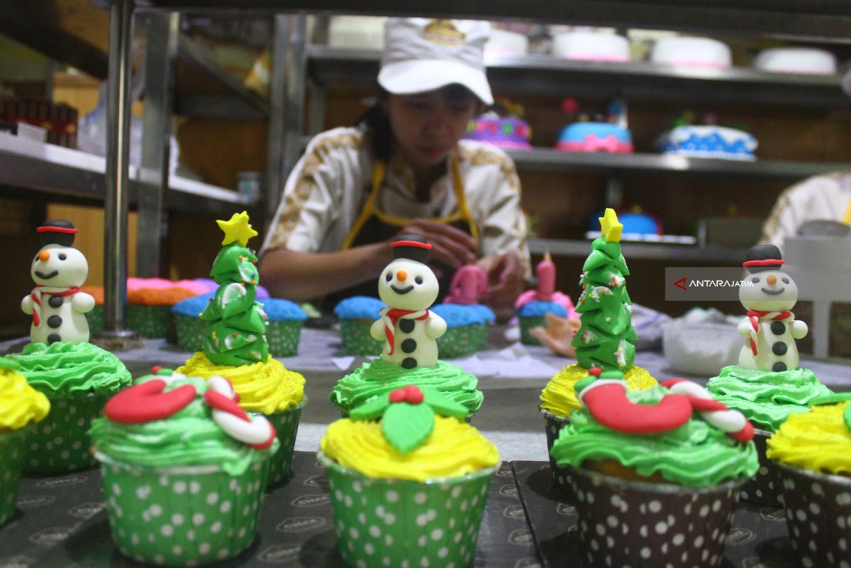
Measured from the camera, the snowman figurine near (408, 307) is 20 in away.
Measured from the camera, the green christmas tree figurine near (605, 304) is 20 in away.
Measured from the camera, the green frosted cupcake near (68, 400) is 20 in away.
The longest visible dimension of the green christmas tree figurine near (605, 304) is 3 in.
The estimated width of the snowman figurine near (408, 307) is 1 in.
